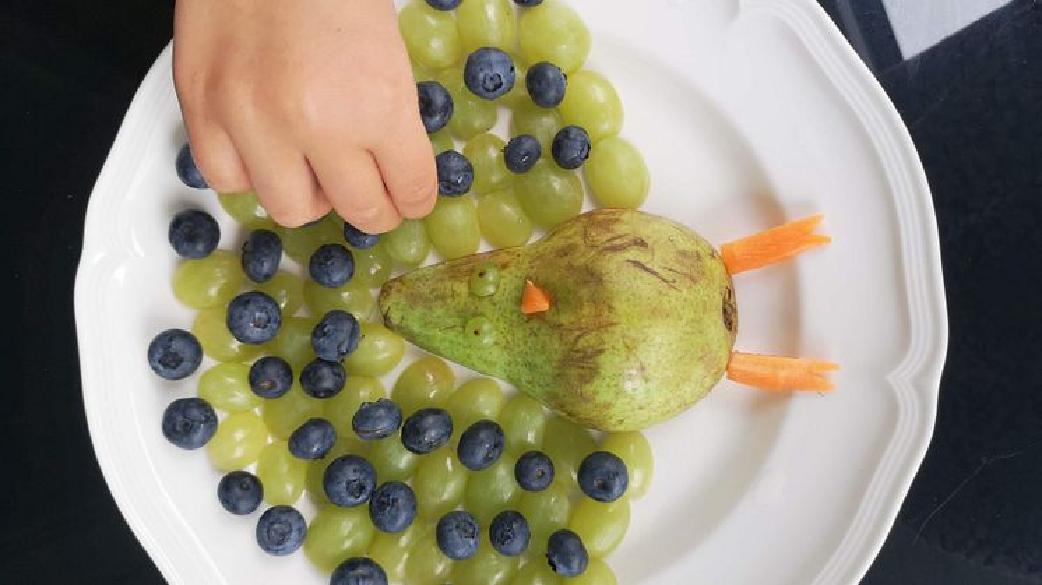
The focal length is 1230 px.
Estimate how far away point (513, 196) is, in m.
0.39
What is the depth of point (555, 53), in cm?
38.3
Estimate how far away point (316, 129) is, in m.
0.31
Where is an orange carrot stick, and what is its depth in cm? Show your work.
Pixel: (780, 372)
Edges: (728, 367), (837, 369)
Size in pixels = sqrt((837 - 728)^2 + (369 - 367)^2) = 109 px
Actual size: about 3.4 cm
Distance = focal length * actual size / size in pixels = 1230 * 3.4 / 109 = 38.4 cm
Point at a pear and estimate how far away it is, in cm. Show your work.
Pixel: (591, 324)
Edges: (382, 310), (736, 324)
Size in pixels = sqrt((736 - 382)^2 + (324 - 310)^2) = 354 px
Actual size: about 10.6 cm
Distance = focal length * actual size / size in pixels = 1230 * 10.6 / 354 = 36.8 cm
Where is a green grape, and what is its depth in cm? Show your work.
Pixel: (467, 106)
Edges: (446, 70), (481, 133)
Size in pixels = sqrt((481 - 446)^2 + (133 - 70)^2) = 72 px
Actual size: about 2.3 cm
Distance = focal length * actual size / size in pixels = 1230 * 2.3 / 72 = 39.3 cm
